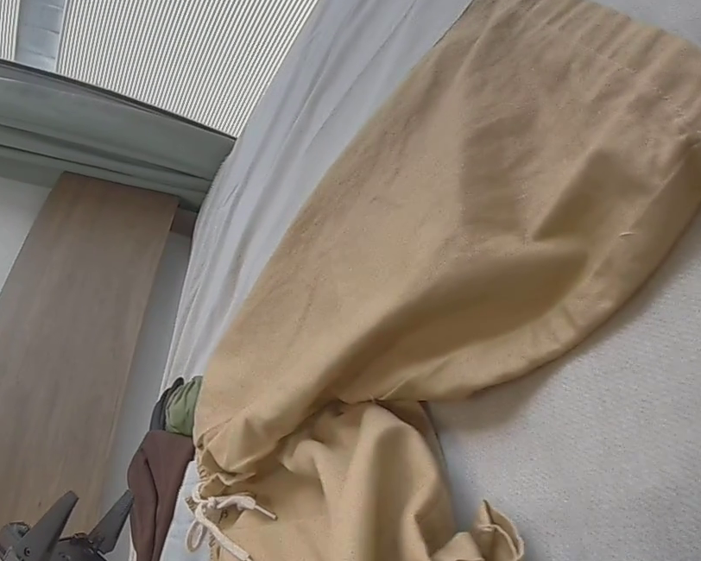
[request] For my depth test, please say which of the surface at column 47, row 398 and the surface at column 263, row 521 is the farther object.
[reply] The surface at column 47, row 398
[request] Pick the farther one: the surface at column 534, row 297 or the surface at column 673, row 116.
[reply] The surface at column 534, row 297
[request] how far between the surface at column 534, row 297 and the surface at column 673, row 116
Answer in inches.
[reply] 2.9 in
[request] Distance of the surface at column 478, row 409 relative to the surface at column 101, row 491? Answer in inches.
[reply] 38.7 in
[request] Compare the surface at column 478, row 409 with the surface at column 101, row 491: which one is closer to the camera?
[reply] The surface at column 478, row 409
